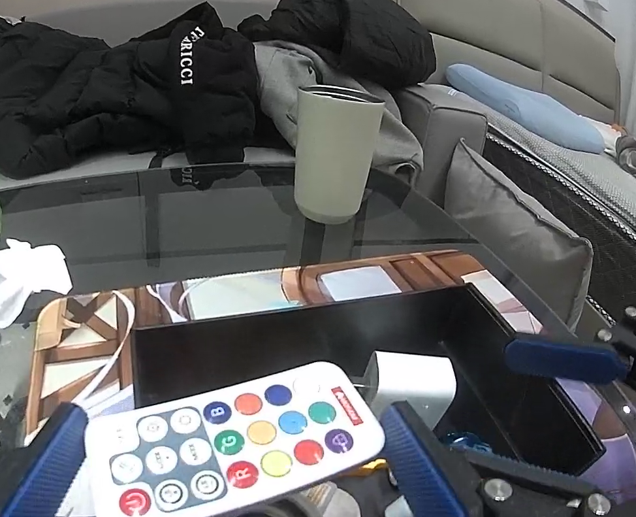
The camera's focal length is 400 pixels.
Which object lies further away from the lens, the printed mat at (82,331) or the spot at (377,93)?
The spot at (377,93) is deeper.
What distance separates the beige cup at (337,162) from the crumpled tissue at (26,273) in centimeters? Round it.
Close to 29 cm.
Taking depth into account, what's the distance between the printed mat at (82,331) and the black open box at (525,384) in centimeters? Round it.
About 27 cm.
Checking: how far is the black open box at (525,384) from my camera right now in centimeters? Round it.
Maybe 17 cm.
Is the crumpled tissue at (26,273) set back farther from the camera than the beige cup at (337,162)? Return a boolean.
False
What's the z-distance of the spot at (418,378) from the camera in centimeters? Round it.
That's 19 cm.
